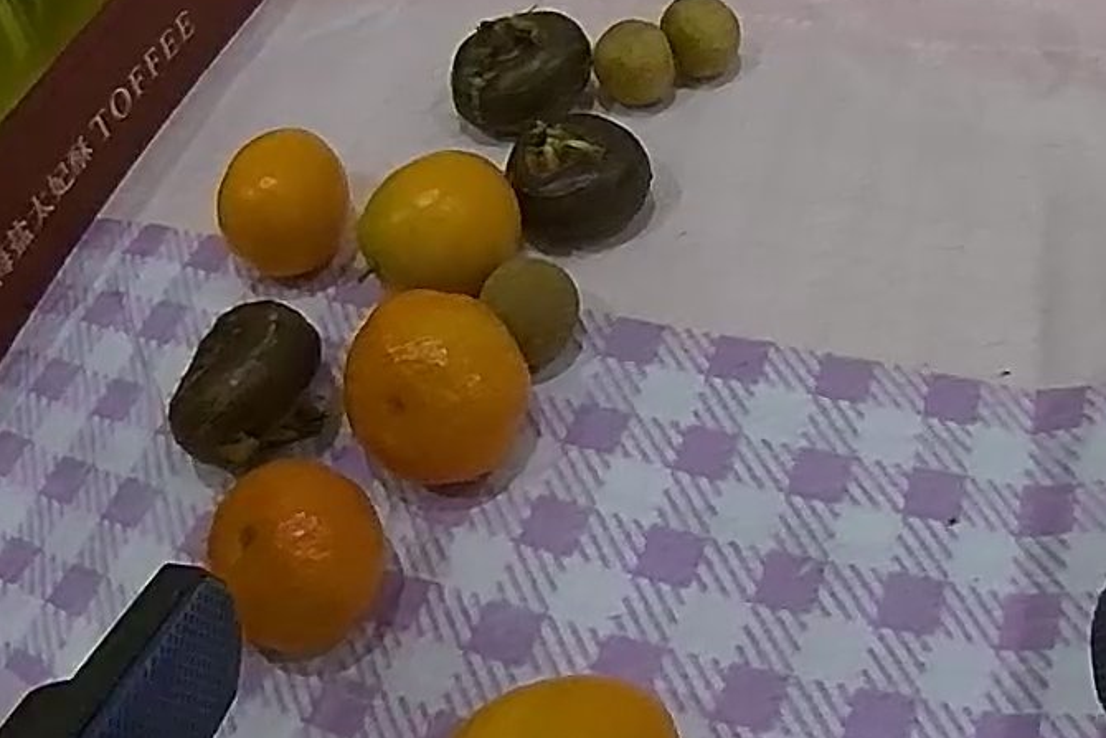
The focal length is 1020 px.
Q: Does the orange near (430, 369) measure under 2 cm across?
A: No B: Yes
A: A
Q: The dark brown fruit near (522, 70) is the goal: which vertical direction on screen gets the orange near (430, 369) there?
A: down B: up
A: B
